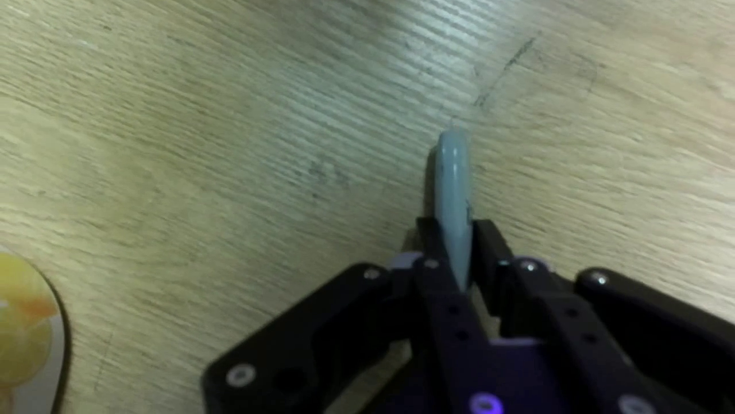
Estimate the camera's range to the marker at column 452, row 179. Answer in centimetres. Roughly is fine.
17 cm

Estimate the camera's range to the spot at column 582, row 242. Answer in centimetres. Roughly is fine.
19 cm

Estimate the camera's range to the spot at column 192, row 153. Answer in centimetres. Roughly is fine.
18 cm

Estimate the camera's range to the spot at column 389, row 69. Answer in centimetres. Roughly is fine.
19 cm

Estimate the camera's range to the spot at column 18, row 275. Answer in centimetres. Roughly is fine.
15 cm

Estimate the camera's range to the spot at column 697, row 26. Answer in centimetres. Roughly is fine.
20 cm

